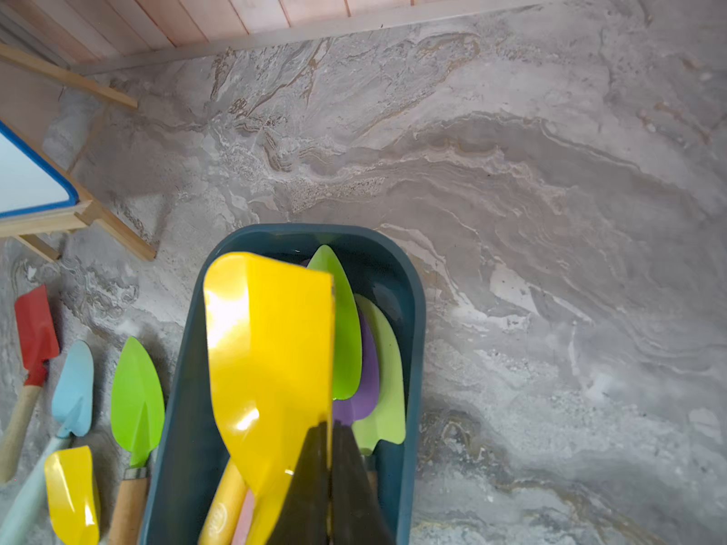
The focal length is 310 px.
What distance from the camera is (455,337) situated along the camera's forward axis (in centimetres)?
22.5

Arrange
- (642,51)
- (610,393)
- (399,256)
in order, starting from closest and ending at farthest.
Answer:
(399,256), (610,393), (642,51)

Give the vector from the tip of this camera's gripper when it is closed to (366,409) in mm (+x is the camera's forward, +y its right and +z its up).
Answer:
(115, 11, -38)

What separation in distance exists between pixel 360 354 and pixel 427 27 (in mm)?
279

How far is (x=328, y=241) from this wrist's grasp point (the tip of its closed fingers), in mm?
133

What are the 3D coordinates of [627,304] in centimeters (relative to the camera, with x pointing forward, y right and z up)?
(20.5, 15.9, -1.8)

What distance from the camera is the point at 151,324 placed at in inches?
11.93

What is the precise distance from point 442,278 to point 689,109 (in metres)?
0.181

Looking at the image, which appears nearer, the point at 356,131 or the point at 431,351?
the point at 431,351

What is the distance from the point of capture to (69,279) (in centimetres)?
35.4

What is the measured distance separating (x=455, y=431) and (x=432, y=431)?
0.049ft

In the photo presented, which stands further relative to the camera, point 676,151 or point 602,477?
point 676,151

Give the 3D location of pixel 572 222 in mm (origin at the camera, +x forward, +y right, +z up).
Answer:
(221, 139, 31)

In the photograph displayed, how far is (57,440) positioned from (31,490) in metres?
0.043

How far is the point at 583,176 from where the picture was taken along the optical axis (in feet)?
0.739

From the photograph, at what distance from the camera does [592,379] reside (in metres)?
0.201

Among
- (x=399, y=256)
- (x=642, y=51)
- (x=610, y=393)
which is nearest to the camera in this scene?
(x=399, y=256)

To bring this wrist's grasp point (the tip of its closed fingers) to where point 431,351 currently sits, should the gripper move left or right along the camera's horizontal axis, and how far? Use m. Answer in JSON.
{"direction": "right", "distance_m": 0.057}

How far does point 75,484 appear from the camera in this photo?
264 millimetres

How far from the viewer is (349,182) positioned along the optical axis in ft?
0.897

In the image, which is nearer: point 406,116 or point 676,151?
point 676,151

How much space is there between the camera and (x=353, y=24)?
31.0cm

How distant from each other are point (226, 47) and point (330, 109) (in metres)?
0.187

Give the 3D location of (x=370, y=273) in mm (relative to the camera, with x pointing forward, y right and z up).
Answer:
(243, 3, 0)

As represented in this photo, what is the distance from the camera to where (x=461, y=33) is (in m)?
0.273

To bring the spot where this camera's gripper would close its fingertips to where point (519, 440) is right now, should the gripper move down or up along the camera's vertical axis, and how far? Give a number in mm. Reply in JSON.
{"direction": "down", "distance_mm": 48}

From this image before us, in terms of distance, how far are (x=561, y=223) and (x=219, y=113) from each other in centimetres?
35.2
